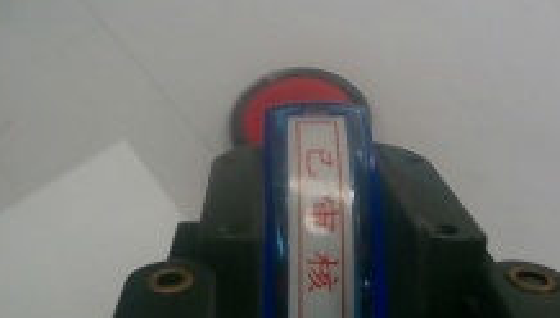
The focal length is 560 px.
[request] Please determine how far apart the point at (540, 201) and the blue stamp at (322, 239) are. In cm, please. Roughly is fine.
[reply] 19
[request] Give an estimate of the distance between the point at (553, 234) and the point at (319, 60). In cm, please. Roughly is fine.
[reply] 15
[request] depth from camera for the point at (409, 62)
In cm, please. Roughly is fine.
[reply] 31
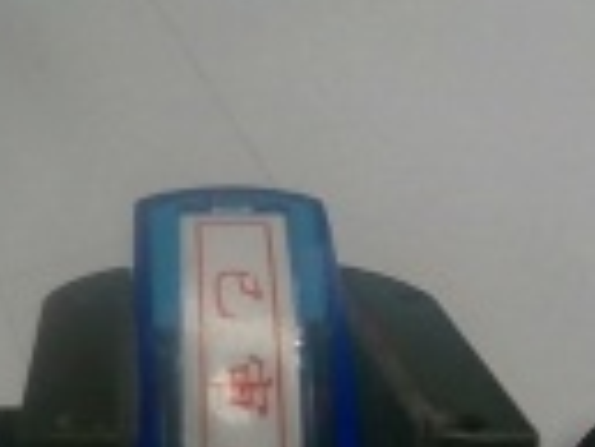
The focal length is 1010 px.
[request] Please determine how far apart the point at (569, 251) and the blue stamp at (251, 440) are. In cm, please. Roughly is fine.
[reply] 23
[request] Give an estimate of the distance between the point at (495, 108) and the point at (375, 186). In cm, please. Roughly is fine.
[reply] 6
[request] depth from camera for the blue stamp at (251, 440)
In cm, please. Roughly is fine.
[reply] 9
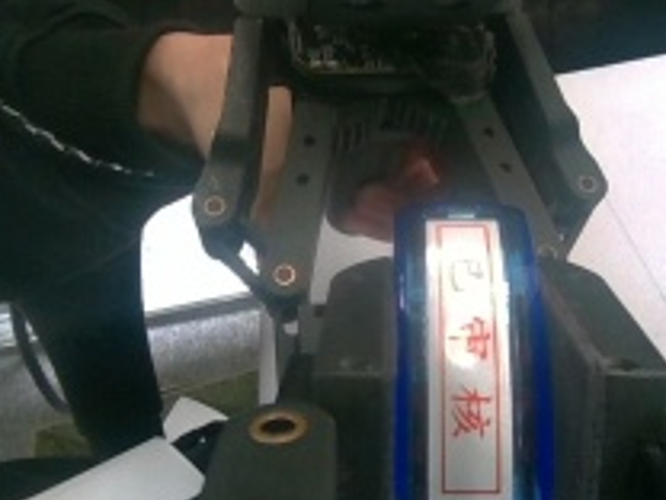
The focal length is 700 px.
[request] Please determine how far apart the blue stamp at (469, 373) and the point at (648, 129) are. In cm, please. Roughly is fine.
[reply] 39
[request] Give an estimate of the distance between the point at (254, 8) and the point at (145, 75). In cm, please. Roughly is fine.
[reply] 10
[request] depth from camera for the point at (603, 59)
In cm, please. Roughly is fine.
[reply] 122
